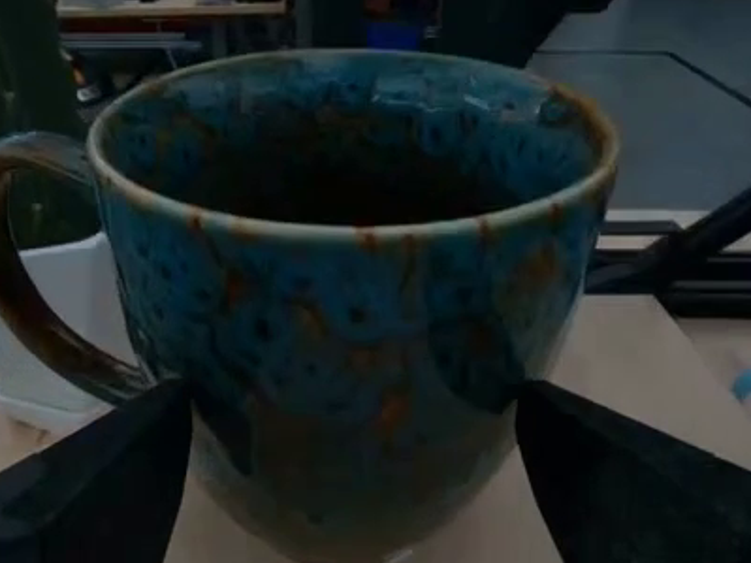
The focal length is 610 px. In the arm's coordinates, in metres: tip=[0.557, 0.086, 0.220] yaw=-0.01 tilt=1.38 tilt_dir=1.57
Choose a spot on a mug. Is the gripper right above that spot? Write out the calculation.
Mug: pixel (354, 302)
Where the gripper would land: (364, 522)
Error right in the picture ≈ -0.004 m
Error up in the picture ≈ -0.011 m (measured parallel to the ground, though from here the point appears above the landing spot)
Picture right, in the arm's axes = (cos(yaw), sin(yaw)) = (cos(-0.01), sin(-0.01)) = (1.000, -0.010)
Picture up, in the arm's axes = (-sin(yaw), cos(yaw)) = (0.010, 1.000)
Move = error right × picture right + error up × picture up = -0.004 × (1.000, -0.010) + (-0.011) × (0.010, 1.000) = (-0.004, -0.011) m
Target = tip + move = (0.557, 0.086) + (-0.004, -0.011) = (0.553, 0.075) m
Distance to move = √((-0.004)² + (-0.011)²) = 0.012 m
Lined up (within 0.02 m)? 0.012 < 0.02, so yes
